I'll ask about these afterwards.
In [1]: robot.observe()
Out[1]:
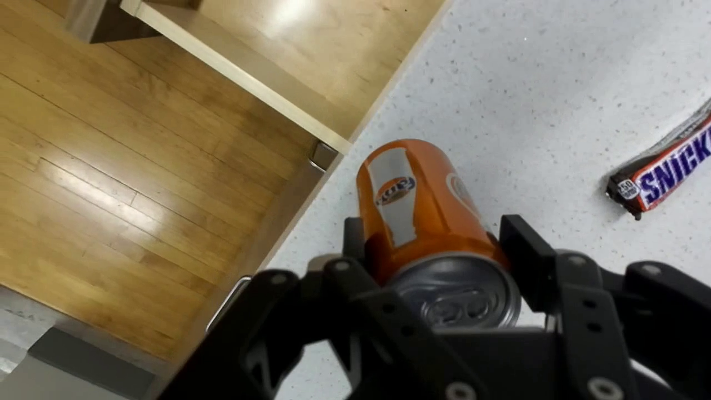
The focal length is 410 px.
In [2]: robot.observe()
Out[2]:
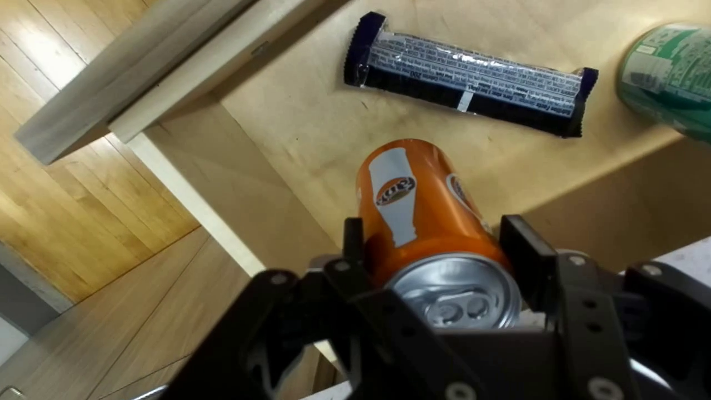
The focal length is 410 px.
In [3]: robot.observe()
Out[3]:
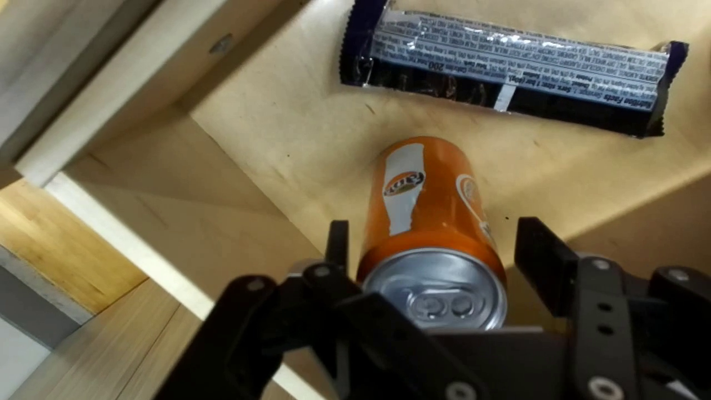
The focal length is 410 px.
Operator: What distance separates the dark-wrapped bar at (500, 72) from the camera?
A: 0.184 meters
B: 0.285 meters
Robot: A
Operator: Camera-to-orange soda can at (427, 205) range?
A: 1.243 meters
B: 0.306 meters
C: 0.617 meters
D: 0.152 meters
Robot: D
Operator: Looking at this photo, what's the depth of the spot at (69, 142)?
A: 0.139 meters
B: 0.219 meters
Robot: A
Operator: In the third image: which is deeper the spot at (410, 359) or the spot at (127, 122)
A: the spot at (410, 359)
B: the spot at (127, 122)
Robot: B
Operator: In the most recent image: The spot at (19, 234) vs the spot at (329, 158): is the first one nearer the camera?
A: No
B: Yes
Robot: A
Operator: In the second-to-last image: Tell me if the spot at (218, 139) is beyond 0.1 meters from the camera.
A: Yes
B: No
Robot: A
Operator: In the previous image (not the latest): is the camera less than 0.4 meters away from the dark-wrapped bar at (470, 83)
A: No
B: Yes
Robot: B
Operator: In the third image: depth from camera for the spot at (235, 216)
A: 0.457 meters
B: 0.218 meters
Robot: B
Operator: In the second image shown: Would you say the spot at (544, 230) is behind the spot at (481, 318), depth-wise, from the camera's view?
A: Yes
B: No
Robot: A
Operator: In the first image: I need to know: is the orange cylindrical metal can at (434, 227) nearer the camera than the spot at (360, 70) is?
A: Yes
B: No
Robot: A
